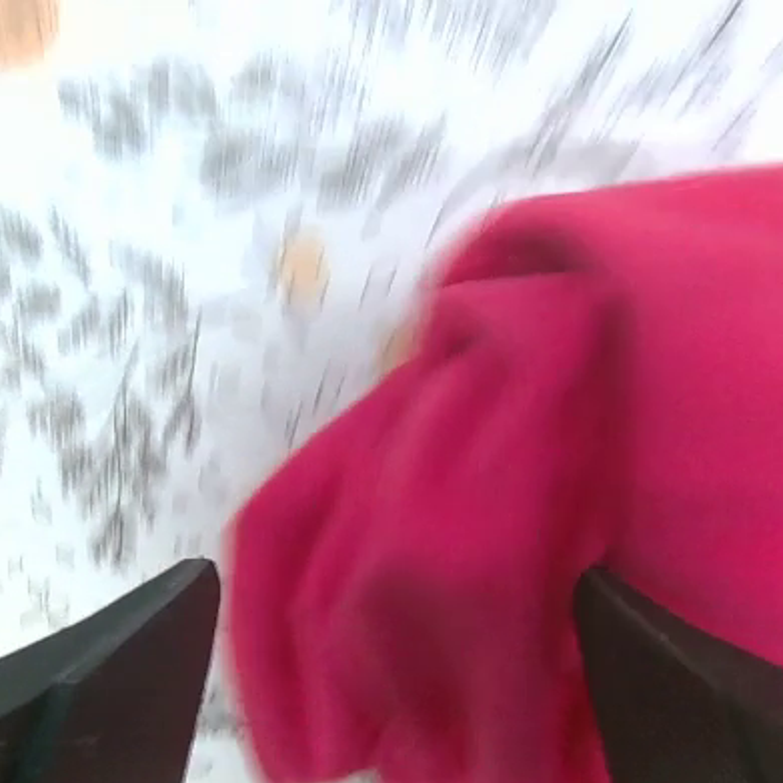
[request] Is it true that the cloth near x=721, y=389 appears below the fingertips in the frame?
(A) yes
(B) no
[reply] B
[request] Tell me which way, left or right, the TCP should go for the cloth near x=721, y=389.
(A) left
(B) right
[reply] B
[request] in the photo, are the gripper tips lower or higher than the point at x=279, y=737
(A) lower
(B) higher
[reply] B
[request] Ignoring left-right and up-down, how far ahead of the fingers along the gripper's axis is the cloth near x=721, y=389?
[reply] 23 mm
